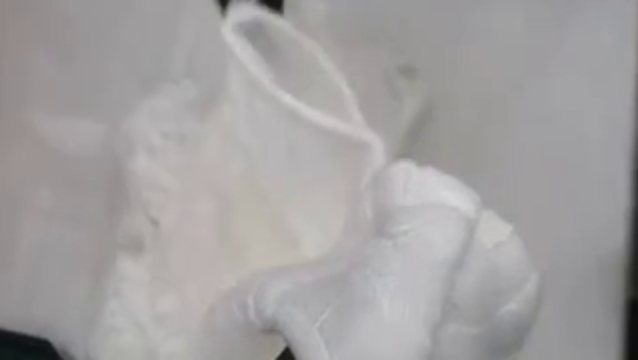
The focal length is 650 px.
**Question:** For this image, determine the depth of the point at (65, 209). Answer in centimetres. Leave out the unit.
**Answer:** 47.8

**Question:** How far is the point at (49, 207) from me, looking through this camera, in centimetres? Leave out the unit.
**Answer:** 47.8

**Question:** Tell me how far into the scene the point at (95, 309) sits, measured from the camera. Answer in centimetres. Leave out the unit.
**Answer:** 44.7

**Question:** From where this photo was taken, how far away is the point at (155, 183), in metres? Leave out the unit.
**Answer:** 0.473

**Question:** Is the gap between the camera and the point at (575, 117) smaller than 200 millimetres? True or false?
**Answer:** False.

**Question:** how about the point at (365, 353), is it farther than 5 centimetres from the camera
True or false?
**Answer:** True.

